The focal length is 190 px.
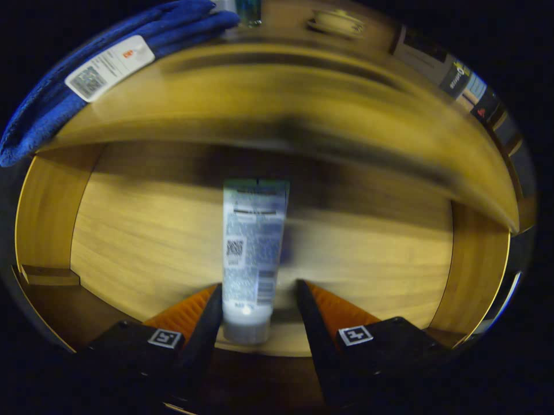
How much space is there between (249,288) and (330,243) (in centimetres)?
7.5

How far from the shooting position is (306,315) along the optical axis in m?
0.101

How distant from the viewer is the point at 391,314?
0.141m

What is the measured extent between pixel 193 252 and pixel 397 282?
0.637 feet

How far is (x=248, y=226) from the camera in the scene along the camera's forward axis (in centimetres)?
11.7

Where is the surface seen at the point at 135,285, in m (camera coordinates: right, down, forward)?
(-0.139, 0.089, 0.134)

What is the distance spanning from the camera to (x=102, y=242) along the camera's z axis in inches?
5.26

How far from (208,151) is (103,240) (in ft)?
0.513

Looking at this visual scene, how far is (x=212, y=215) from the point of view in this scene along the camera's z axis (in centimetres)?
14.5

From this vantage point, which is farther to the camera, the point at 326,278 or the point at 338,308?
the point at 326,278

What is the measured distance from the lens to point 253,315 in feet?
0.373

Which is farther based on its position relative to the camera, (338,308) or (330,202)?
(330,202)

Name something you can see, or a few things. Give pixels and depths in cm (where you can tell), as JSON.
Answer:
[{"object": "countertop", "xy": [288, 29]}, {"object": "tube", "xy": [252, 253], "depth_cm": 11.7}, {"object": "small dish", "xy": [337, 23]}, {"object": "folded blue towel", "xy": [60, 109]}, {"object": "drawer", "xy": [130, 242], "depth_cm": 13.7}]

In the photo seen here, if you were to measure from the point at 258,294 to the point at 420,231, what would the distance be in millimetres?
168

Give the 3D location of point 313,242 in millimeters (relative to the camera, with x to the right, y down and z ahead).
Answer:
(29, 31, 144)

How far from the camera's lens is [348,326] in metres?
0.076

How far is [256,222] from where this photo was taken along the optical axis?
0.117m
